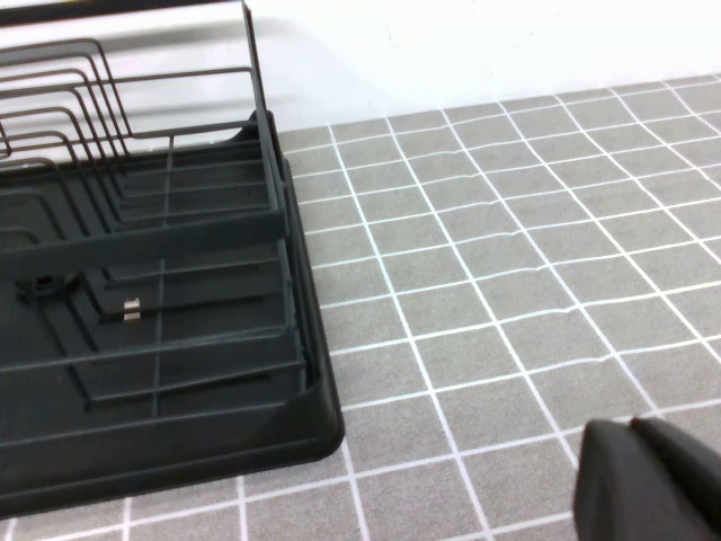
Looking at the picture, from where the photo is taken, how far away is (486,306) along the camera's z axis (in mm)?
315

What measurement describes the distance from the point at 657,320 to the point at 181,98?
31.3cm

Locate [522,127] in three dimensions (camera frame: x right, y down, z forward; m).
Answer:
(0.107, -0.103, 0.450)

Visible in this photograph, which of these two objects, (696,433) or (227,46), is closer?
(696,433)

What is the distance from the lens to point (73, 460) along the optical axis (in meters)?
0.240

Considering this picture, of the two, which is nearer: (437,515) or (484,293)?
(437,515)

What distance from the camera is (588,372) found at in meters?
0.280

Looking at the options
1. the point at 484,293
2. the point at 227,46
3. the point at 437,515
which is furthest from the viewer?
the point at 227,46

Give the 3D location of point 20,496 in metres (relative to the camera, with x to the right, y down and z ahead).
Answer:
(-0.117, 0.073, 0.239)

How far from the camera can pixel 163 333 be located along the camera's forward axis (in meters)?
0.300

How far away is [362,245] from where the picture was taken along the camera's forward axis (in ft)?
1.171

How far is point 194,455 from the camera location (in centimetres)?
24.2

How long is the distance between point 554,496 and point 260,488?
10.3cm

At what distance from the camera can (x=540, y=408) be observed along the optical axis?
10.50 inches

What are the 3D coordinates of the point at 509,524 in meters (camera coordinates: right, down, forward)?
(0.050, 0.080, 0.229)

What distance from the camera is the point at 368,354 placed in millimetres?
294

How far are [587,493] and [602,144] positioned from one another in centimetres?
35.8

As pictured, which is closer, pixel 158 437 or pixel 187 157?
pixel 158 437

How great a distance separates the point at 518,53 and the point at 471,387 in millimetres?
280

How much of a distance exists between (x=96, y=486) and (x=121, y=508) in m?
0.012

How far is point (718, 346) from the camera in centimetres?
28.8

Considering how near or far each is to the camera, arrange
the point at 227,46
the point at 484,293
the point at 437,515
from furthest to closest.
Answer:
the point at 227,46 > the point at 484,293 > the point at 437,515

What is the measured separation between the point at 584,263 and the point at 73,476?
243 mm
